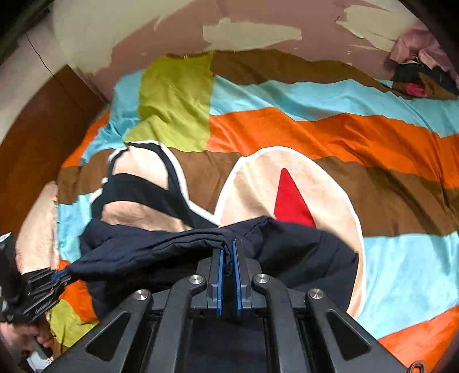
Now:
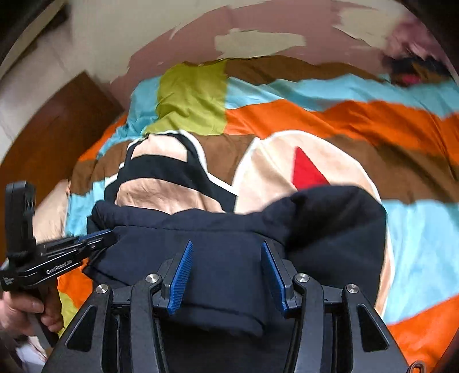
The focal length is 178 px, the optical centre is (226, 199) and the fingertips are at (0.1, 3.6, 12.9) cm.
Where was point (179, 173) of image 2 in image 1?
[160, 200]
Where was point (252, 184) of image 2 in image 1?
[234, 213]
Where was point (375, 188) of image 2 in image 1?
[359, 223]
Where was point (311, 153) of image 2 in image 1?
[298, 177]
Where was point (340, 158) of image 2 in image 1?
[328, 185]
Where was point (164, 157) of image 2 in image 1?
[145, 180]
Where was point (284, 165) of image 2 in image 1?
[267, 190]
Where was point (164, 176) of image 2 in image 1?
[146, 201]
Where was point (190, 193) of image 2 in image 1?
[172, 221]
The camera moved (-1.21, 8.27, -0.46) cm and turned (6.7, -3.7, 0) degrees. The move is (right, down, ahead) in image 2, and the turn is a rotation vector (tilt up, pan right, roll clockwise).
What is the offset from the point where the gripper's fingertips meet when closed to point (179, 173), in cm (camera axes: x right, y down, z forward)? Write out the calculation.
Same point in image 1: (160, 200)
Lens distortion: small
Without the rotation = (160, 200) rotated by (-6.7, 3.7, 0) degrees = (172, 221)
Disparity in y = 221 − 173 = 48 px
Pixels from centre = 221 − 199 = 22 px
Depth = (focal length × move down − pixels from centre × move ahead) / disparity = (178 × 8.27 − 22 × (-0.46)) / 48 = (1472.06 − (-10.12)) / 48 = 1482.18 / 48 = 30.9 cm
Right of the camera ≈ -8.5 cm
Down from the camera ≈ -4.6 cm
Offset = (right, down, depth) − fingertips = (-8.5, -4.6, 30.9) − (0.1, 3.6, 12.9) = (-8.6, -8.2, 18.0) cm
Between the fingers? no
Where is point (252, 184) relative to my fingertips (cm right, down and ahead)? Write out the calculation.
Same point in image 1: (234, 213)
Lens distortion: small
Without the rotation = (234, 213) rotated by (-6.7, 3.7, 0) degrees = (246, 234)
Disparity in y = 234 − 184 = 50 px
Pixels from centre = 234 − 199 = 35 px
Depth = (focal length × move down − pixels from centre × move ahead) / disparity = (178 × 8.27 − 35 × (-0.46)) / 50 = (1472.06 − (-16.1)) / 50 = 1488.16 / 50 = 29.8 cm
Right of the camera = (x − centre x) × depth / focal length = (252 − 226) × 29.8 / 178 = 4.4 cm
Down from the camera = (y − centre y) × depth / focal length = (184 − 199) × 29.8 / 178 = -2.5 cm
Offset = (right, down, depth) − fingertips = (4.4, -2.5, 29.8) − (0.1, 3.6, 12.9) = (4.3, -6.1, 16.9) cm
Between the fingers? no
